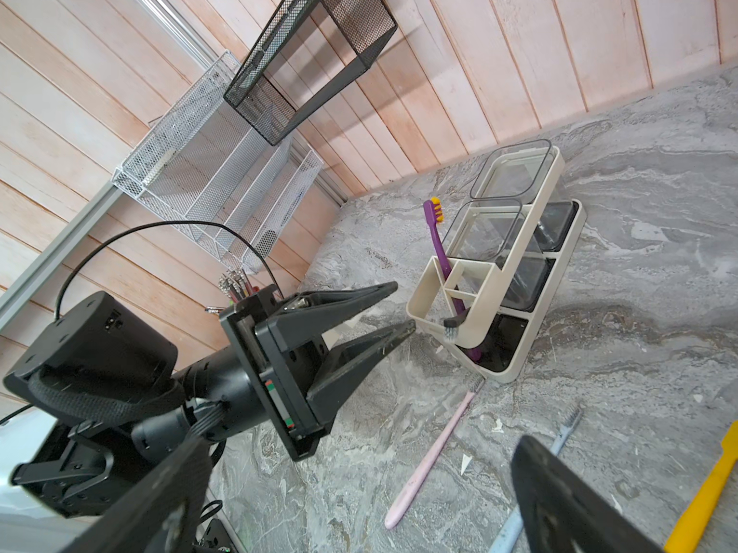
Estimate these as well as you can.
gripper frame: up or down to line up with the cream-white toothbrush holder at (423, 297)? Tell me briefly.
The gripper should go down.
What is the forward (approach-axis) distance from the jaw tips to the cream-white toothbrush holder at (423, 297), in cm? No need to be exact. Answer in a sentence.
Projected onto the approach axis, the distance from the fingertips to the cream-white toothbrush holder at (423, 297) comes to 26 cm.
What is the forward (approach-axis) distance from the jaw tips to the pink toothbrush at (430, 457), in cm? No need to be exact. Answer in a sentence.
Projected onto the approach axis, the distance from the fingertips to the pink toothbrush at (430, 457) comes to 18 cm.
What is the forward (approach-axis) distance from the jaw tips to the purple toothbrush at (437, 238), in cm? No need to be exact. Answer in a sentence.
Projected onto the approach axis, the distance from the fingertips to the purple toothbrush at (437, 238) comes to 27 cm.
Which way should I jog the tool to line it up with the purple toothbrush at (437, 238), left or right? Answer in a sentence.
The lateral correction needed for the purple toothbrush at (437, 238) is to the right.
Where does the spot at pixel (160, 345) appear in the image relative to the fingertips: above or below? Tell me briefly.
The spot at pixel (160, 345) appears above the fingertips in the image.
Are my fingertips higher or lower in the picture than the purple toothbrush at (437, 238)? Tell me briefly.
In the picture, the fingertips appear lower than the purple toothbrush at (437, 238).
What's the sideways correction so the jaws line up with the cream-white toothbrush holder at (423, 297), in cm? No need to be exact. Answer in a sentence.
To be in line with the cream-white toothbrush holder at (423, 297), the fingertips should slide 7 cm right.
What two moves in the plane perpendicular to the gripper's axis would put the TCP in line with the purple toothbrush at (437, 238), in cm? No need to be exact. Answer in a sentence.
It's 8 cm right and 4 cm down in the gripper's frame.
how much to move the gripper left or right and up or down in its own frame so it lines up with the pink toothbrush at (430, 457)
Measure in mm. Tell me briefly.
You'd move 74 mm right and 249 mm down.
